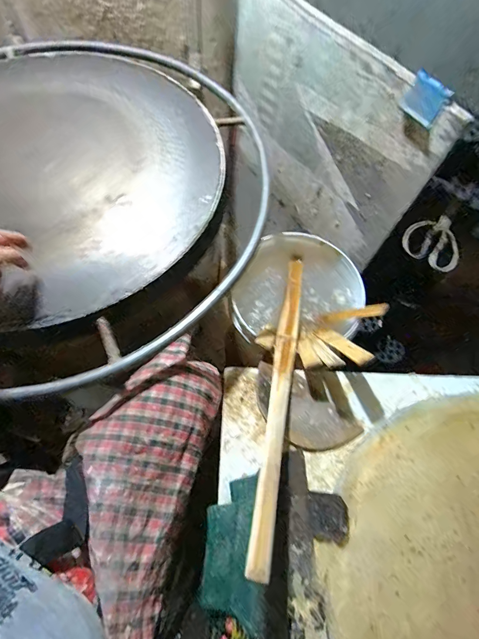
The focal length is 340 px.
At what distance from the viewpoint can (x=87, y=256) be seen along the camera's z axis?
519 millimetres

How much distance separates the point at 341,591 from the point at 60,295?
58.3cm

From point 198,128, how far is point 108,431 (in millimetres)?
558

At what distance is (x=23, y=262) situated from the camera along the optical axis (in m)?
0.444

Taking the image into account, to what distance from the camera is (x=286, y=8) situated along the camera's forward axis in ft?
2.211

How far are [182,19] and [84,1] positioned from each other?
231mm

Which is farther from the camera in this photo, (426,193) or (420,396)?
(426,193)

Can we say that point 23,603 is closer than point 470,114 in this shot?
Yes

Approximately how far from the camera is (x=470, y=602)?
1.517 feet

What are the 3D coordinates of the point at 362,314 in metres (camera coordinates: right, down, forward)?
(0.242, -0.009, 0.668)

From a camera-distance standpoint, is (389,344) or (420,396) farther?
(389,344)

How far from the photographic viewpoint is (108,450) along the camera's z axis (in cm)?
45.2

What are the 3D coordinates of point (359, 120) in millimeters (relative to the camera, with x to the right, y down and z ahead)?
(239, -396, 675)

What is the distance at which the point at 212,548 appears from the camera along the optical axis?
0.491 meters

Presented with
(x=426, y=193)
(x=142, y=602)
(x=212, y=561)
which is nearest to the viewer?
(x=142, y=602)

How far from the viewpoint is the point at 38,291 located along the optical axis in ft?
1.622

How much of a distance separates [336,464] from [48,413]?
53.1cm

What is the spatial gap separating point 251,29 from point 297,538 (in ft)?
3.398

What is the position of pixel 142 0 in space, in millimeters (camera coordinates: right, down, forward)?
(-225, -740, 784)

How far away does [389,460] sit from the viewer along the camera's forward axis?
546mm

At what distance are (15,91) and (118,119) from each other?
244 mm

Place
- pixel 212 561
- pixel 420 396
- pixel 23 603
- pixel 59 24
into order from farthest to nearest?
pixel 59 24 > pixel 420 396 > pixel 212 561 > pixel 23 603

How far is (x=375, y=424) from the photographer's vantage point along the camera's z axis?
23.73 inches
